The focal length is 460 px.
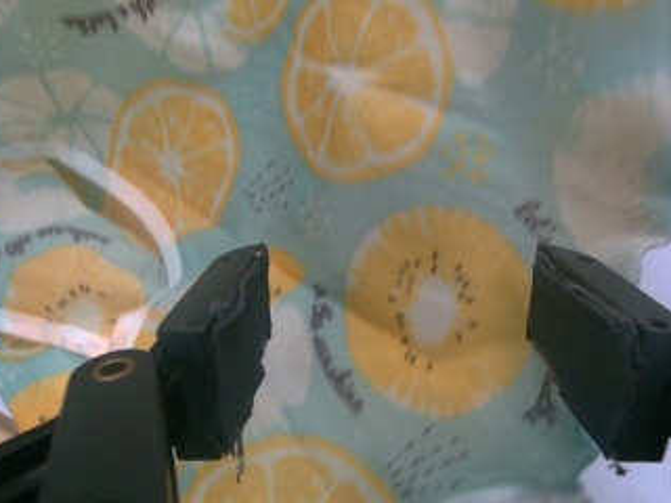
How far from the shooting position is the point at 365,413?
11.4cm

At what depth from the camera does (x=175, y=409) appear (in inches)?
2.75

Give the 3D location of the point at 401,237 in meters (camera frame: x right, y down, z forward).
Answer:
(0.020, -0.004, 0.139)

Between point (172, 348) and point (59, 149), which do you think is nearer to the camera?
point (172, 348)

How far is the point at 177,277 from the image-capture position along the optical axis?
16.0 centimetres

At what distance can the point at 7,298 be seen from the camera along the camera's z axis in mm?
147

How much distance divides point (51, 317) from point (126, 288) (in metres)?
0.022

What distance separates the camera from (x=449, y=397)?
4.24 inches

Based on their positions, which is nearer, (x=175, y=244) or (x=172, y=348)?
(x=172, y=348)

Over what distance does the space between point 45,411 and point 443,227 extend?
11.3 centimetres

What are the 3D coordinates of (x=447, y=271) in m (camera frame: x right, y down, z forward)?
(0.034, 0.006, 0.135)

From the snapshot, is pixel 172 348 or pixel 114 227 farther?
pixel 114 227

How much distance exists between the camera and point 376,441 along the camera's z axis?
0.109 m

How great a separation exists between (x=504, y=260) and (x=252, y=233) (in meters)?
0.087

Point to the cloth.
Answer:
(370,74)

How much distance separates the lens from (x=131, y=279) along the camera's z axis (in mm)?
153

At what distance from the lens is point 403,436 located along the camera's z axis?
107 millimetres

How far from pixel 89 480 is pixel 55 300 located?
0.112 metres
